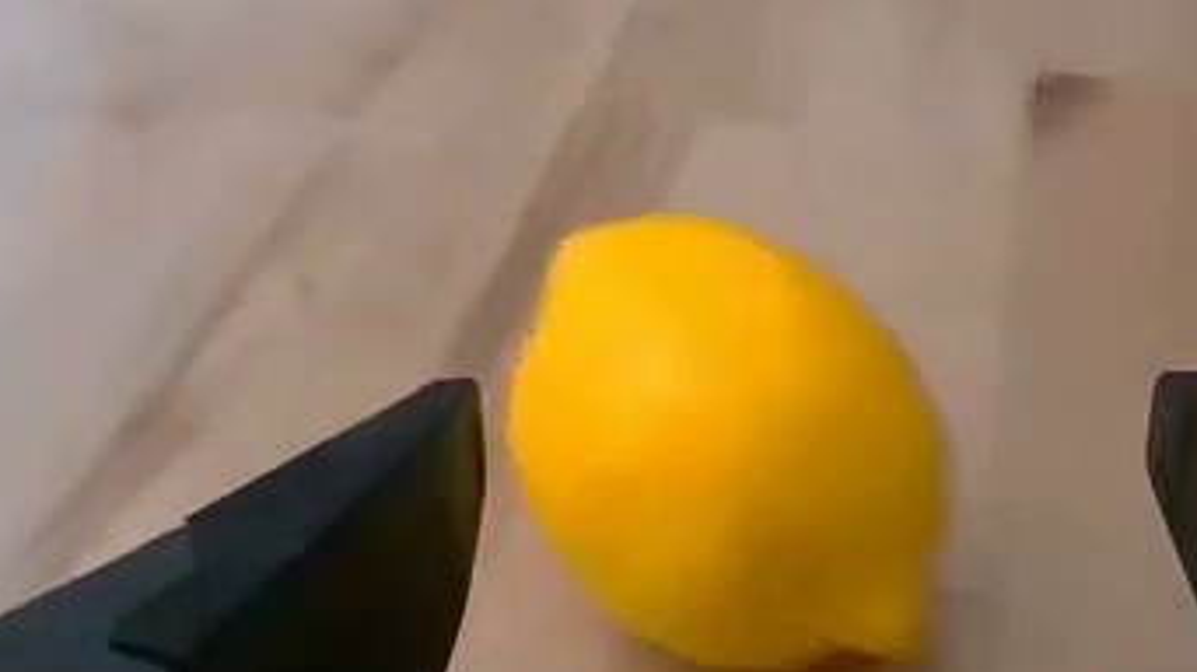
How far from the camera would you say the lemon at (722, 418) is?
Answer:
129 millimeters from the camera.
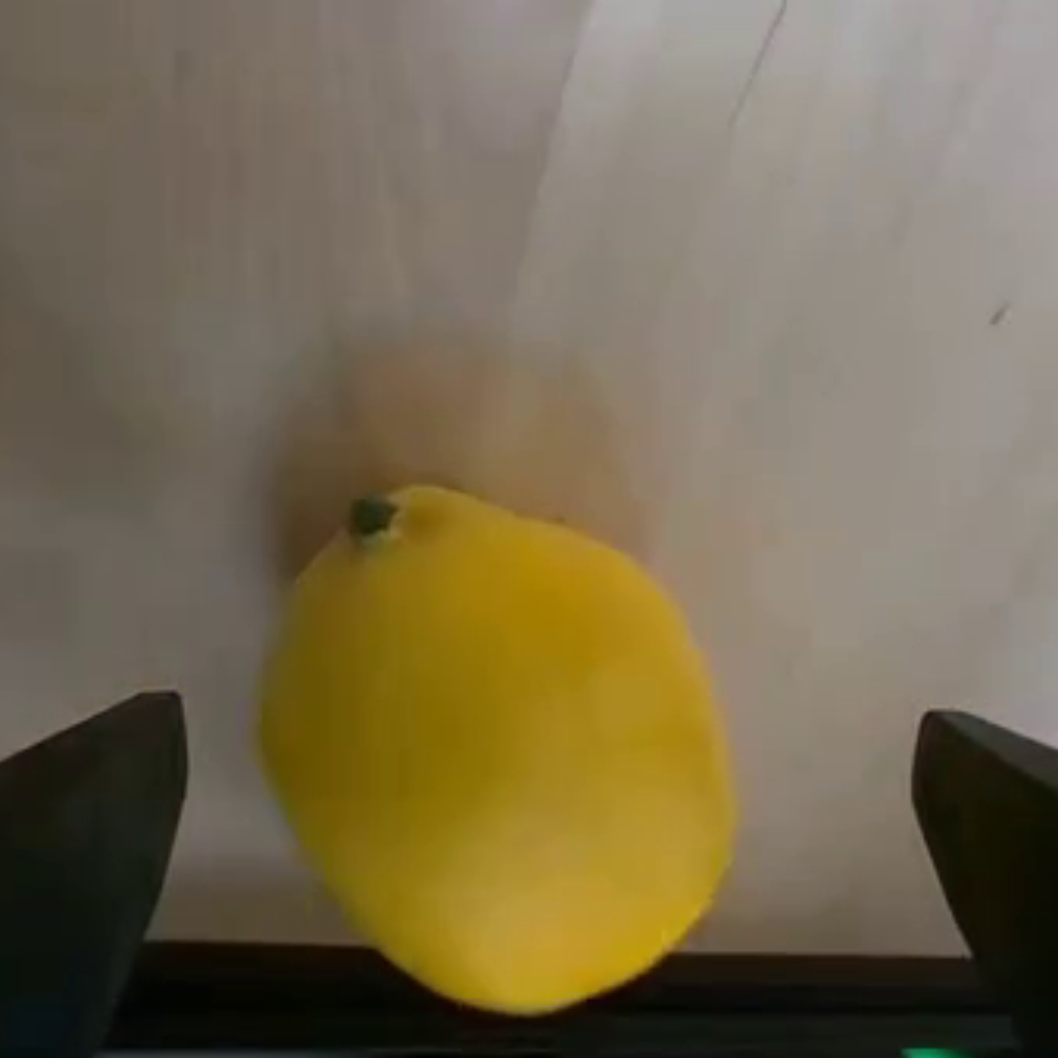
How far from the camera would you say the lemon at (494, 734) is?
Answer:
108 millimeters from the camera.
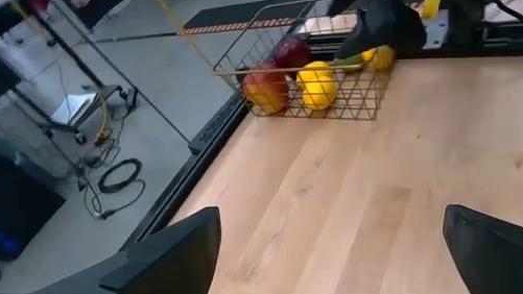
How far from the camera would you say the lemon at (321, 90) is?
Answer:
579 millimeters from the camera.
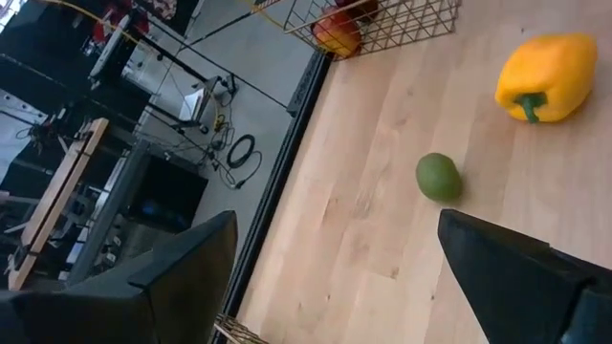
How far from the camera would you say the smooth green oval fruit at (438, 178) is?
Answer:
340 millimeters from the camera.
